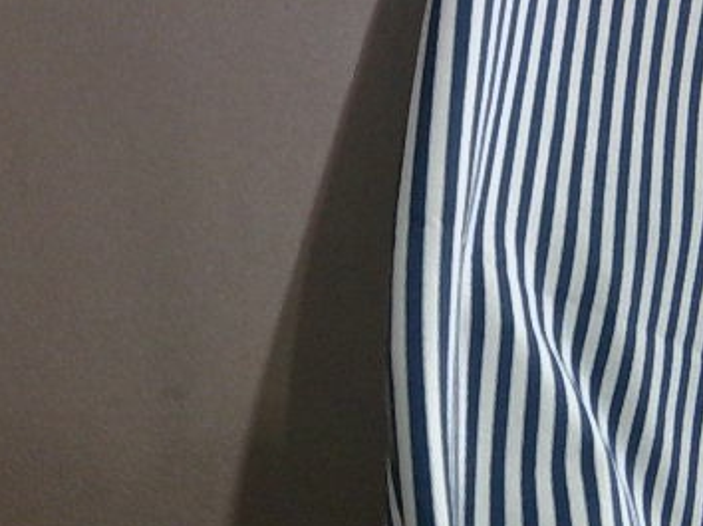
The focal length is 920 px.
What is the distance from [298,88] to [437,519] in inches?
3.47

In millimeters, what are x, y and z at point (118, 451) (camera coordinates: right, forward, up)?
(-41, 161, -33)

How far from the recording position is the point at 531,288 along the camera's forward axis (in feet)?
0.619

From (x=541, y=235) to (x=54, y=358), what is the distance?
100 mm

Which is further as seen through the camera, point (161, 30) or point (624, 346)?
point (624, 346)

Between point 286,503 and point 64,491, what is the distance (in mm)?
39

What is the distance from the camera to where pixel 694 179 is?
0.222 m

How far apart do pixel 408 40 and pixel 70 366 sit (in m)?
0.096

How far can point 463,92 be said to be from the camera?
18.5cm

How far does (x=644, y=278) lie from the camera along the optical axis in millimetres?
209

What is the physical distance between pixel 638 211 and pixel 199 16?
10.6 centimetres

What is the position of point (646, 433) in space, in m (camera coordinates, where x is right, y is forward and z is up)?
(0.065, 0.197, -0.037)

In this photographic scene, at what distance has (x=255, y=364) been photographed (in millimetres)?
173

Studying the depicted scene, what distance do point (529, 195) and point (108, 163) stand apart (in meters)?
0.085

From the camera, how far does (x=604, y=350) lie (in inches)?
7.76

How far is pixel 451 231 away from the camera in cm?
17.3

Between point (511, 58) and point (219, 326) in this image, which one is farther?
point (511, 58)

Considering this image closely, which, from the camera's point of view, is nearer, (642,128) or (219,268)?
(219,268)

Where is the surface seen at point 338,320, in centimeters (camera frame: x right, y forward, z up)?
(-0.3, 18.1, -1.1)

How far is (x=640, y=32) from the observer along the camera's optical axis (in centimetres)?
22.1

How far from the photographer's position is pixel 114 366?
0.537 ft
